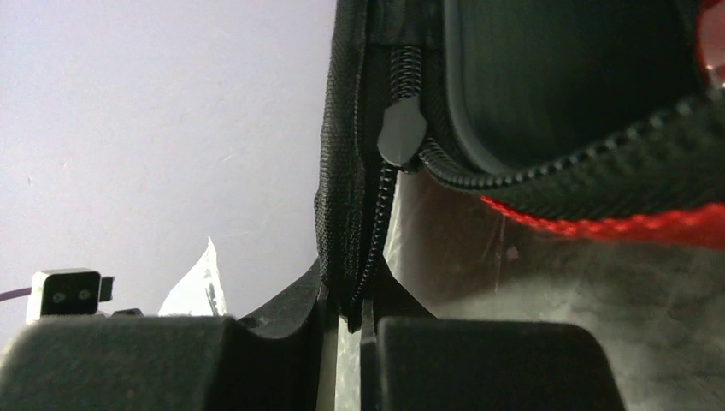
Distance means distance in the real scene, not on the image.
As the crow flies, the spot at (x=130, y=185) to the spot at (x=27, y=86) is 20.4 cm.
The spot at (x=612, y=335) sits 11.7 cm from the camera.
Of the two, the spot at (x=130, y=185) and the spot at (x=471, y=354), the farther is the spot at (x=130, y=185).
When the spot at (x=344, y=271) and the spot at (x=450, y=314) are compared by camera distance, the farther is the spot at (x=450, y=314).
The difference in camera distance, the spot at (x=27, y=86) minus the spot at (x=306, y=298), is 47.5 cm.
